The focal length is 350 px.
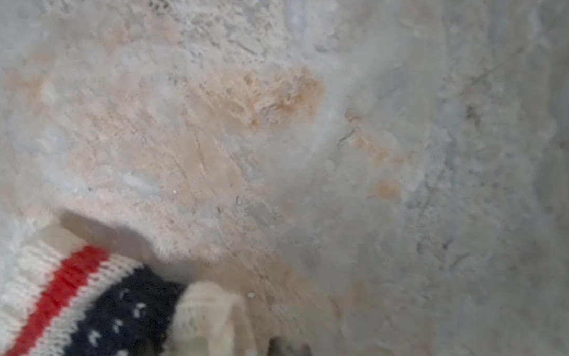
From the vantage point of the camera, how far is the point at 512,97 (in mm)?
108

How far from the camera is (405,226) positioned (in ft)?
0.358

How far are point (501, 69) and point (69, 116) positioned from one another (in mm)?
119

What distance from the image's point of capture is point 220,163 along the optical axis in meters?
0.099

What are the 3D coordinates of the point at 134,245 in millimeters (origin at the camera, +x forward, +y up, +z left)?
(99, -19, 45)

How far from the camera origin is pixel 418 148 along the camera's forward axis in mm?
107

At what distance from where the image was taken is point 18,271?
0.277ft

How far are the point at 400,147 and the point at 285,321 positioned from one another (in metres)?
0.056

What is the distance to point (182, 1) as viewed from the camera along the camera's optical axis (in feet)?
0.301

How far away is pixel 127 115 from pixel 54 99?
2.2 centimetres

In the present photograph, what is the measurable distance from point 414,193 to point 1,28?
0.126m

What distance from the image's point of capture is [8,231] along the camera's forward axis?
93 mm

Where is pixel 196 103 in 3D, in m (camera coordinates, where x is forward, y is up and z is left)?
(0.096, 0.019, 0.025)

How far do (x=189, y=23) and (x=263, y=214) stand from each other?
0.055 meters

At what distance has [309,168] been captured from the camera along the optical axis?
10.3 centimetres

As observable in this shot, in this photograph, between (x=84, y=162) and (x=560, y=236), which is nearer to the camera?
(x=84, y=162)

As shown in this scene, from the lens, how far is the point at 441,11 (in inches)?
4.04

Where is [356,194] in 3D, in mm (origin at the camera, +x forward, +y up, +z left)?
(106, -4, -18)

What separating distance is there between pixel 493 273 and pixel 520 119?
4.0 cm
